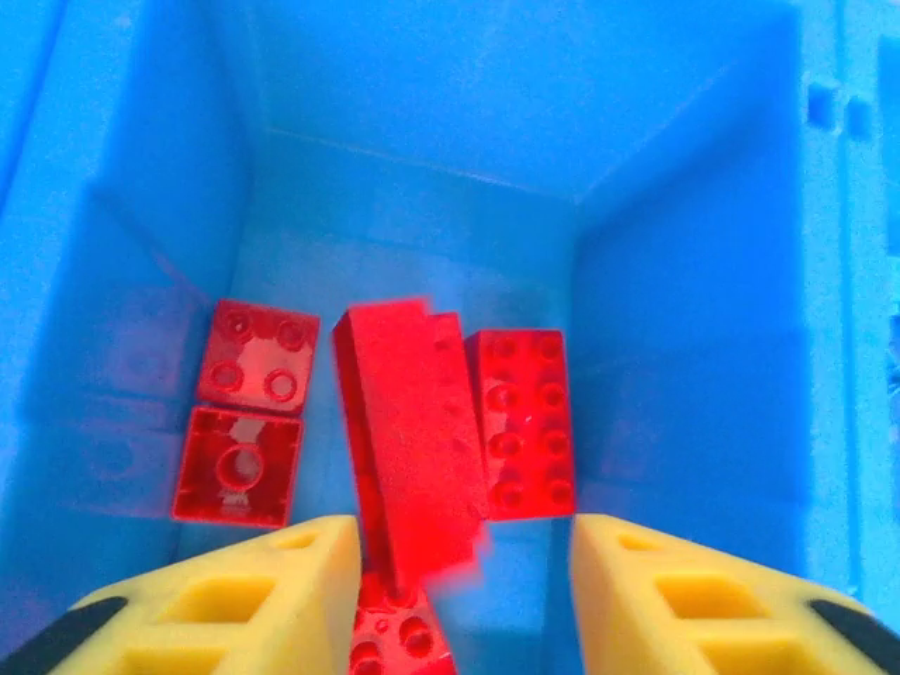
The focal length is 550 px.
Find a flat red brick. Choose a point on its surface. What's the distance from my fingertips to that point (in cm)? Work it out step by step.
Where the fingertips would meet: at (464, 546), depth ≈ 9.3 cm
Flat red brick: at (522, 419), depth ≈ 18.6 cm
Ahead = object depth - fingertip depth = 18.6 - 9.3 = 9.3 cm
Right of the fingertips ≈ 2.1 cm
Down from the fingertips ≈ -0.8 cm
Distance = √(ahead² + right² + down²) = √(9.3² + 2.1² + (-0.8)²) = 9.6 cm
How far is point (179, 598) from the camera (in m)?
0.064
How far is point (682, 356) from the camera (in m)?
0.147
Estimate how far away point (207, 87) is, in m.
0.132
